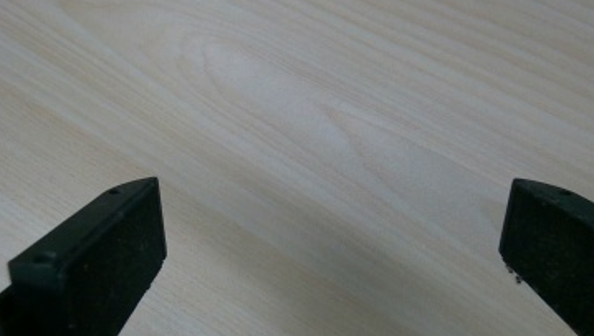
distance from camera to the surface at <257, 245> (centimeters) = 16.0
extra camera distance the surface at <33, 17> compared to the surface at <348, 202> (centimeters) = 3.7
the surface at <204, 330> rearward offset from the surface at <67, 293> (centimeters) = 9.4
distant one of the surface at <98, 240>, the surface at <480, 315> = surface at <480, 315>
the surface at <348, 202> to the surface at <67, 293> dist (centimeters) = 12.2
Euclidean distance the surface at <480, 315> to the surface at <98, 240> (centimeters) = 14.7
